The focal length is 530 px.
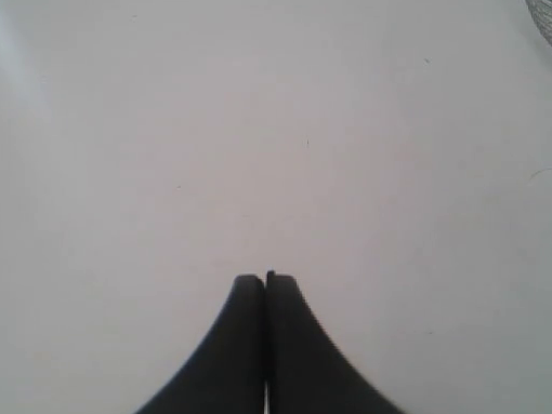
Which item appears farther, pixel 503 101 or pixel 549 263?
pixel 503 101

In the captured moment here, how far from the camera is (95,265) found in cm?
29.4

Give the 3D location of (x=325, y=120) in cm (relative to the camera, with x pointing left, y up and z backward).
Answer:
(-3.3, 5.9, -35.9)

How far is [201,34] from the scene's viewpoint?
0.456 metres

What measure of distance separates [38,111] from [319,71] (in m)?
0.218

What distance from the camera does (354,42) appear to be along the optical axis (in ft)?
1.382

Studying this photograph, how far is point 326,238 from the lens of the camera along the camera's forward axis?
0.954ft

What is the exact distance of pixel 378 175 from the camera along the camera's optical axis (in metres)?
0.319

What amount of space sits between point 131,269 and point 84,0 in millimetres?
358

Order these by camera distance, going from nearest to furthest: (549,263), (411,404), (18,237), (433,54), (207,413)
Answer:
(207,413), (411,404), (549,263), (18,237), (433,54)

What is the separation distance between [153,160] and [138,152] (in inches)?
0.59

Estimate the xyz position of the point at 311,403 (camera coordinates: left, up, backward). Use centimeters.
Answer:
(-0.5, -2.6, -7.2)

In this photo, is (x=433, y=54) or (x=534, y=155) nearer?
(x=534, y=155)

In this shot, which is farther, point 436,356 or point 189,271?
point 189,271

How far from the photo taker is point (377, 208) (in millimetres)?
302

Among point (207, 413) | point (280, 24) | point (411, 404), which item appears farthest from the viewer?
point (280, 24)

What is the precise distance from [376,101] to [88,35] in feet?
0.911

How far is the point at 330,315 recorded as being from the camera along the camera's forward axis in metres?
0.260

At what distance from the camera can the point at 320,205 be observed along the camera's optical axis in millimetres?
307

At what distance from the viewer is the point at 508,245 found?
0.277 meters

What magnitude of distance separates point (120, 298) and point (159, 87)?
0.628ft

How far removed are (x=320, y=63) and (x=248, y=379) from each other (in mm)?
358

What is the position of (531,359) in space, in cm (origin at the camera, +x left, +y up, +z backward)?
(-10.8, -6.4, -23.7)
